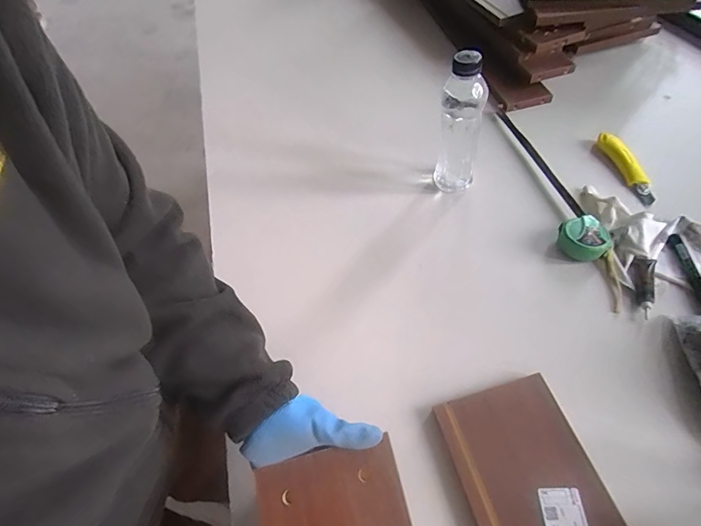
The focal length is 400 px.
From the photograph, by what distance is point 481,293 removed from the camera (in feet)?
1.923

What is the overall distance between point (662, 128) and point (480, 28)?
0.472m

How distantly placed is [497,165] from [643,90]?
36.7 centimetres

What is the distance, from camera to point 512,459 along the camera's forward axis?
0.429m

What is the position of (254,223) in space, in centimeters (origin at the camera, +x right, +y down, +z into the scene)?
(-17.3, -7.1, 72.6)

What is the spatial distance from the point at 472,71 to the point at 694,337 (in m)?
0.440

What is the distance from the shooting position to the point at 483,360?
513 millimetres

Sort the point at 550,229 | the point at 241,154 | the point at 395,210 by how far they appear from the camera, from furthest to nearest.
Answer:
1. the point at 241,154
2. the point at 395,210
3. the point at 550,229

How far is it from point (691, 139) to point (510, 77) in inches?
17.08

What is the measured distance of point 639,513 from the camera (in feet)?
1.327

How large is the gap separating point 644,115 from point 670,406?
684mm

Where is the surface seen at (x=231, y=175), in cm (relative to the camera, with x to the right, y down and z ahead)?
(-25.2, -18.6, 85.6)

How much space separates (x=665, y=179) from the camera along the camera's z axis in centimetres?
95.2

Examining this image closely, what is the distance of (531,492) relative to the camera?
0.410 meters

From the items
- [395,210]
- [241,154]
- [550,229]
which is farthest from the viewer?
[241,154]

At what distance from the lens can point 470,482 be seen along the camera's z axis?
431 millimetres

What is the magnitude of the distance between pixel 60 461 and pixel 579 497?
449 millimetres

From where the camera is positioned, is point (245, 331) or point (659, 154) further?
point (659, 154)

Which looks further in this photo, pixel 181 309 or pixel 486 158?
pixel 486 158

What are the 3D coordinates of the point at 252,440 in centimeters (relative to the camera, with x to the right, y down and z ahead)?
(-9.5, 17.3, 39.1)

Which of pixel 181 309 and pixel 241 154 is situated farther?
pixel 241 154

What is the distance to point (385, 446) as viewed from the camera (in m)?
0.399

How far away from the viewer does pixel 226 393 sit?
375mm
